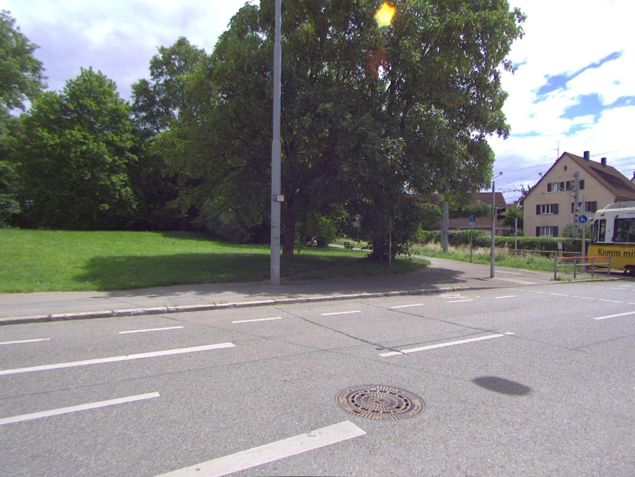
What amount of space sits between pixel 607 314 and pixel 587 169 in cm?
5082

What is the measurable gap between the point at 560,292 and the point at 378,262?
7624mm

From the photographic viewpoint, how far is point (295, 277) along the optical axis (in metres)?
13.6

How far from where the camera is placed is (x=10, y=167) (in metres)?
35.8

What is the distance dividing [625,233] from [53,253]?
2708 cm

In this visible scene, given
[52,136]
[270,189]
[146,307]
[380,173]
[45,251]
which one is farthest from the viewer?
[52,136]

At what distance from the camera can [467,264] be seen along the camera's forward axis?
21.8 metres

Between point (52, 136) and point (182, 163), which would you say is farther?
point (52, 136)

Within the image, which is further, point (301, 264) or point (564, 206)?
point (564, 206)

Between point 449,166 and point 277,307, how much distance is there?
927 centimetres

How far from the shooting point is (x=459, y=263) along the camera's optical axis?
21.7m

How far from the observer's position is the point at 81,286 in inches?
403

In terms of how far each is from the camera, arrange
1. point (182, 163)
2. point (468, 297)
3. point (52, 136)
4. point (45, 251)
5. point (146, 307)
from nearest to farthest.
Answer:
point (146, 307)
point (468, 297)
point (182, 163)
point (45, 251)
point (52, 136)

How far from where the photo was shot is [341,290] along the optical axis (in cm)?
1097

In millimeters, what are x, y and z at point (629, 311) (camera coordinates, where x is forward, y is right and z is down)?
(8943, 6920, 1567)

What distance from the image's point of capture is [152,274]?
12256mm

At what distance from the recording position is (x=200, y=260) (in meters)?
16.0

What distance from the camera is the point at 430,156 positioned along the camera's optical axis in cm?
1469

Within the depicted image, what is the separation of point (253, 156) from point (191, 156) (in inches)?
120

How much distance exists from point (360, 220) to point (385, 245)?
420 cm

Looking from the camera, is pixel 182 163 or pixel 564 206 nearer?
pixel 182 163

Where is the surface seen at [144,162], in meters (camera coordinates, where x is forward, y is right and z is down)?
(39.20, -17.65, -7.44)

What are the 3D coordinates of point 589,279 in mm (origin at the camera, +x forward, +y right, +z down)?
(16822, 11368, 1646)
